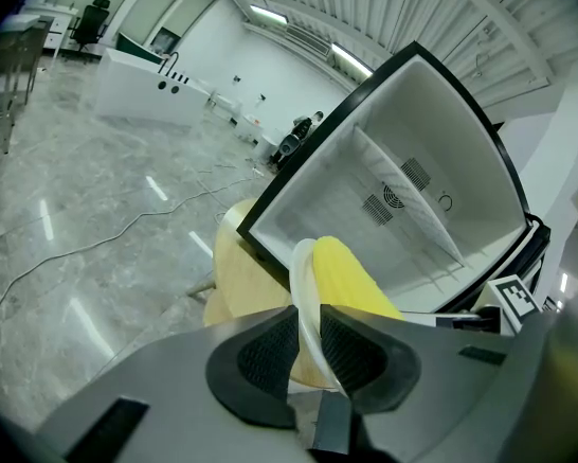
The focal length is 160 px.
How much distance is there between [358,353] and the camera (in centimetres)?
6.6

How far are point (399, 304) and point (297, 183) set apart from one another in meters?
0.36

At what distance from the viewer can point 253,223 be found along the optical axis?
289 mm

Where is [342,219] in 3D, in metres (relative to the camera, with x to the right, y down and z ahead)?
(0.153, -0.034, 0.441)

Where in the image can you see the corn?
(351,282)

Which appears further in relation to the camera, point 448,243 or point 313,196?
point 313,196

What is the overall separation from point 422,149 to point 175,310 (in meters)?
1.17

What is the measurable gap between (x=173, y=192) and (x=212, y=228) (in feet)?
1.48

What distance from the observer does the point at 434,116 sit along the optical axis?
0.19m

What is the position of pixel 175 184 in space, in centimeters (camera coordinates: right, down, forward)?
(-98.4, -39.1, 121.2)

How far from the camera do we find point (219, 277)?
24.8 cm

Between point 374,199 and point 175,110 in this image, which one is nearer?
point 374,199

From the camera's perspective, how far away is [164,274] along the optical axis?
76.0 centimetres

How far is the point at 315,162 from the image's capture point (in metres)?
0.24

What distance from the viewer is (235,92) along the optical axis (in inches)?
127.52

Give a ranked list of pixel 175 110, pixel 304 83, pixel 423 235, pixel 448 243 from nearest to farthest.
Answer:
1. pixel 448 243
2. pixel 423 235
3. pixel 175 110
4. pixel 304 83

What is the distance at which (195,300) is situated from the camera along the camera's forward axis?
0.79m

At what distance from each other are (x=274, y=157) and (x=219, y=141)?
1.11 metres
